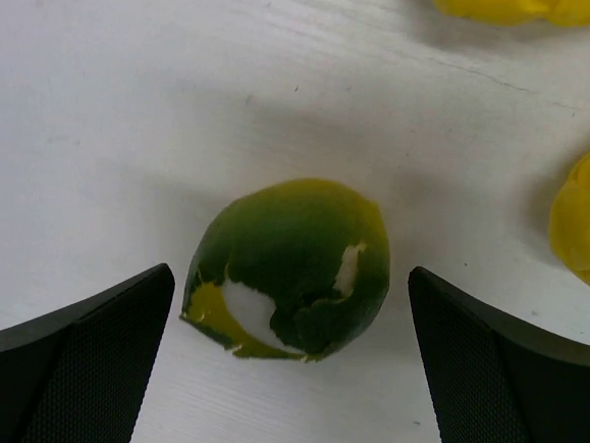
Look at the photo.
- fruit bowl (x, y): Not found
